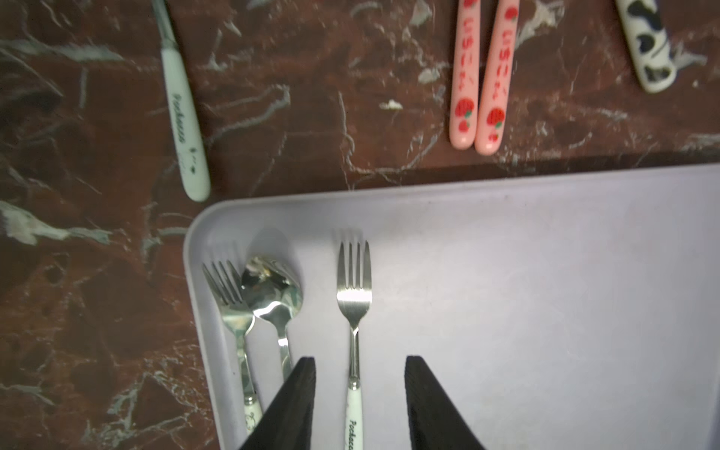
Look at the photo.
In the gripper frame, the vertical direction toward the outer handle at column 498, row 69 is up.
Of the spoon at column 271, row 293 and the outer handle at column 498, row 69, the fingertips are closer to the spoon.
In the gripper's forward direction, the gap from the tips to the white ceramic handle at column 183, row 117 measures 0.091 m.
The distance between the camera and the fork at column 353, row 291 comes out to 0.172 m.
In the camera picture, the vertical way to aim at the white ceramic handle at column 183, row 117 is up.
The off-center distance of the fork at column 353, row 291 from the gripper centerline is 0.004 m left.
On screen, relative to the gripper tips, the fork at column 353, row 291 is higher.
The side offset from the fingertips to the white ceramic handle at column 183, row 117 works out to 0.100 m left.
